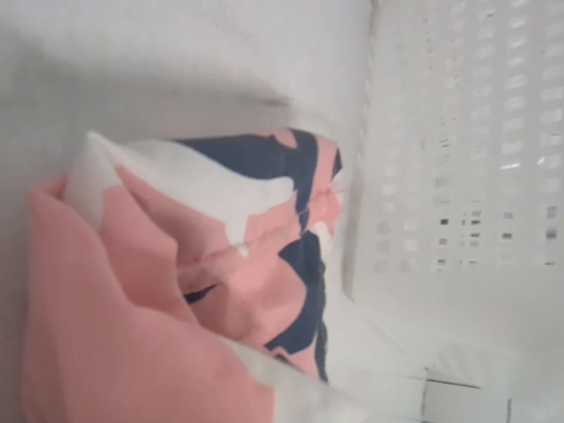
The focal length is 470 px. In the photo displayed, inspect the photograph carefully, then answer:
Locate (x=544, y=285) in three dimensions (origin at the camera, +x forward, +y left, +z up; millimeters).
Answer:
(240, -104, -32)

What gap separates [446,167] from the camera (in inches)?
10.98

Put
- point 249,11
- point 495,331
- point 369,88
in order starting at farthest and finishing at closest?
point 369,88
point 495,331
point 249,11

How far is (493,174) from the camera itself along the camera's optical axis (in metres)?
0.265

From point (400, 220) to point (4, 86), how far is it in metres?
0.234

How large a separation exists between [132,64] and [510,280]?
0.199m

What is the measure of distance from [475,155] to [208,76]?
0.554ft

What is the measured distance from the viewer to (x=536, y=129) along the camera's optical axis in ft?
0.858

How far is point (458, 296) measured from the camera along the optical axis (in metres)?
0.257

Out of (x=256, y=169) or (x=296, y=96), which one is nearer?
(x=256, y=169)

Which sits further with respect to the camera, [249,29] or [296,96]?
[296,96]

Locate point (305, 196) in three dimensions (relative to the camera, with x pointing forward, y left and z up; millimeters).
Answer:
(138, -5, 3)

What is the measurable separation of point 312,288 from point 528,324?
0.140 m

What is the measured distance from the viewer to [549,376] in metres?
0.249

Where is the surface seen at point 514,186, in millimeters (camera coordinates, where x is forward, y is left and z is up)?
(258, -98, 8)

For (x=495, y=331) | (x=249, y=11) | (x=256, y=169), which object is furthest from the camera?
(x=495, y=331)

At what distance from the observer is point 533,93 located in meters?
0.267

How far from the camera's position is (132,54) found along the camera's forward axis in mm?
109

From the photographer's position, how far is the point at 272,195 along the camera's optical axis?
0.388 feet

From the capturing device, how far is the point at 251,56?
0.172m

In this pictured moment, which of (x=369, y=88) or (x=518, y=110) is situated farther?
(x=369, y=88)

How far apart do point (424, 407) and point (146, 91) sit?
0.594 m

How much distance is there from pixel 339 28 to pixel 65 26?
208 millimetres
